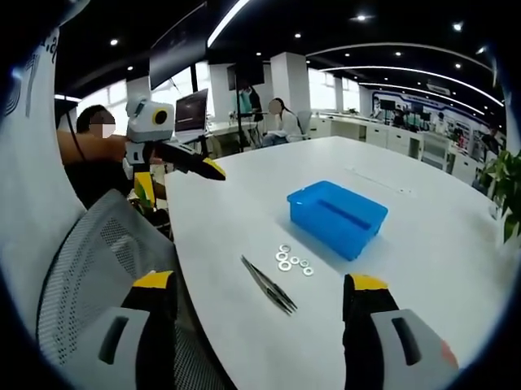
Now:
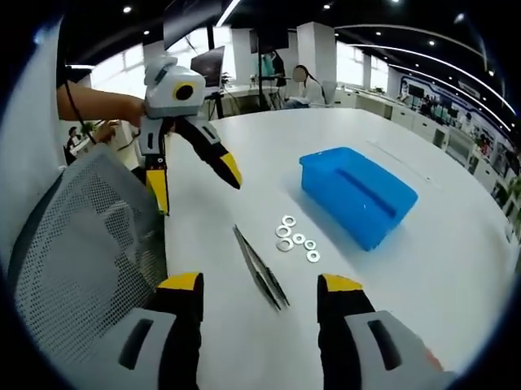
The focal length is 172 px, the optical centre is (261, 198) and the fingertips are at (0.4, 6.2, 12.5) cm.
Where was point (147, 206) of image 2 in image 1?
[157, 243]
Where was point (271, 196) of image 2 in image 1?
[266, 229]
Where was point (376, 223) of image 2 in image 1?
[355, 238]
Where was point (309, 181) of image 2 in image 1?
[297, 214]
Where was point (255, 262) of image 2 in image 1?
[263, 281]
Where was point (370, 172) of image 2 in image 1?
[346, 199]
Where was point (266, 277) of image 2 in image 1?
[275, 291]
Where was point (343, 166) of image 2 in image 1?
[324, 197]
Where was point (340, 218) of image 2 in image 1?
[325, 239]
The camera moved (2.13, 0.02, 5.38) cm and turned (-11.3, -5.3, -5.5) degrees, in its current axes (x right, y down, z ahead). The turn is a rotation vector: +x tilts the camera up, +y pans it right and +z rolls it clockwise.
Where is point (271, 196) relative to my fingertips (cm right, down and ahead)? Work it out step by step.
Match in image 1: (266, 229)
Lens distortion: small
Without the rotation = (266, 229) rotated by (11.3, 5.3, 5.5) degrees = (280, 196)
Shift in x = 280 - 271 = 9 px, too small to triangulate
Depth: about 26.8 cm
Right of the camera = (x - centre x) * depth / focal length = (271 - 261) * 26.8 / 172 = 1.6 cm
Down from the camera = (y - centre y) * depth / focal length = (196 - 198) * 26.8 / 172 = -0.3 cm
From the fingertips = (right, down, depth) - fingertips = (1.6, -0.3, 26.8) - (0.4, 6.2, 12.5) = (1.2, -6.5, 14.3) cm
Would closing now pinch that exact spot? no
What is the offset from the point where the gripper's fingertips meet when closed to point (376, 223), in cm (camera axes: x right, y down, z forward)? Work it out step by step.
Match in image 1: (355, 238)
Lens distortion: too large to triangulate
Depth: about 15.4 cm
Right of the camera: about 12.3 cm
Down from the camera: about 2.7 cm
From the fingertips = (right, down, depth) - fingertips = (12.3, 2.7, 15.4) - (0.4, 6.2, 12.5) = (11.9, -3.5, 2.9) cm
Would closing now pinch that exact spot? no
